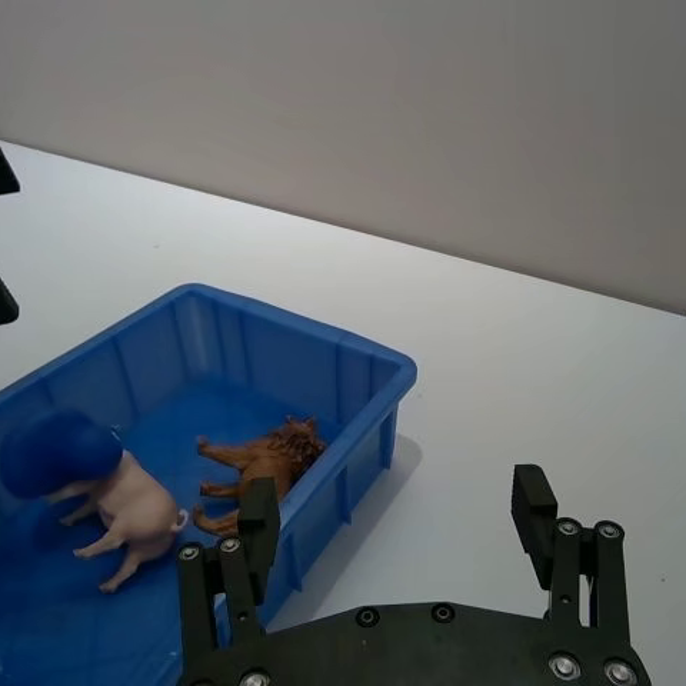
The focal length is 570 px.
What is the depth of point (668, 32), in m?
0.41
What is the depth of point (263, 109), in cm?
61.2
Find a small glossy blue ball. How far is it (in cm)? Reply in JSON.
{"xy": [57, 452], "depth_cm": 26.9}
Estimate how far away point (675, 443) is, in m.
0.38
